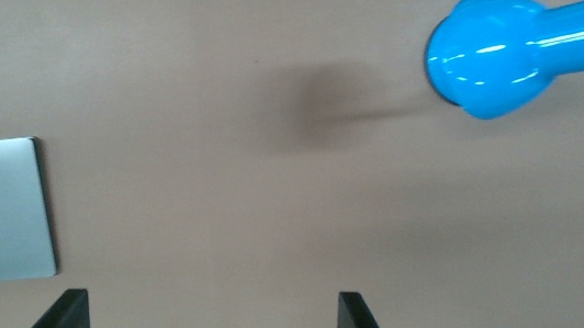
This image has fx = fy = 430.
Operator: I want to know the distance between the gripper fingertips and the blue lamp.
Robot: roughly 33.5 cm
